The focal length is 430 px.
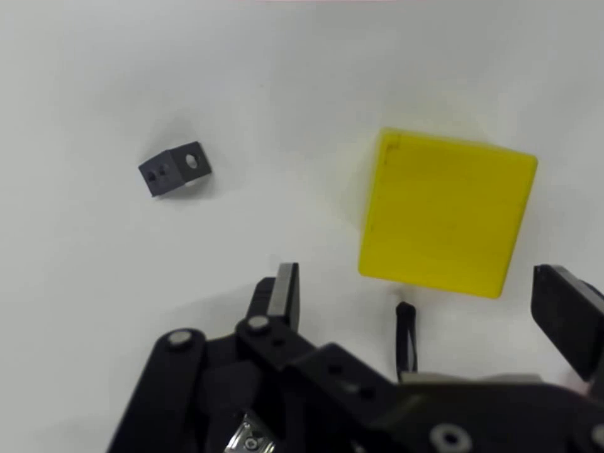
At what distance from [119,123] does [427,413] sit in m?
0.180

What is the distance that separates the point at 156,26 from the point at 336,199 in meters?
0.105

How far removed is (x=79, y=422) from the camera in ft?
0.802

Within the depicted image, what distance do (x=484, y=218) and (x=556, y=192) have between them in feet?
0.214

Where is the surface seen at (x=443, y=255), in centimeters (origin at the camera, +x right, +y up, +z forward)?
(4.7, -1.0, 14.1)

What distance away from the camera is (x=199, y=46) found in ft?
0.606

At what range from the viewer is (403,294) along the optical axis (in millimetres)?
199

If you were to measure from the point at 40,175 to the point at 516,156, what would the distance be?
206 millimetres

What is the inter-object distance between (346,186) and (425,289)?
6.0cm

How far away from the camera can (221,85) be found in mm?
188

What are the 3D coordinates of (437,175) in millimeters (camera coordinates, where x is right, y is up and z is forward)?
(43, 16, 135)

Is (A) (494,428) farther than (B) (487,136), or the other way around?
(B) (487,136)

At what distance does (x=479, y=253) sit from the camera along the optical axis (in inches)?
5.48

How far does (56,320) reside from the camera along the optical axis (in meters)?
0.230

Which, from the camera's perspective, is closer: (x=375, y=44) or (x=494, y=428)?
(x=494, y=428)

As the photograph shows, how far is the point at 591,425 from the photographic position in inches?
2.67

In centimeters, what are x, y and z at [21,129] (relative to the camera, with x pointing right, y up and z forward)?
(-12.8, 4.4, 20.6)

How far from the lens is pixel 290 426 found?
9.6cm

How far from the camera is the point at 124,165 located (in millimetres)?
203

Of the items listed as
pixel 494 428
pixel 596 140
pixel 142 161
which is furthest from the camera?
pixel 142 161

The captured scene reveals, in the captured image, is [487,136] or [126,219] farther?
[126,219]

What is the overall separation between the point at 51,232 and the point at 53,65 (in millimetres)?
78

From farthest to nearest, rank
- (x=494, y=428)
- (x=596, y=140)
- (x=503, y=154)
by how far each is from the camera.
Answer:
1. (x=596, y=140)
2. (x=503, y=154)
3. (x=494, y=428)
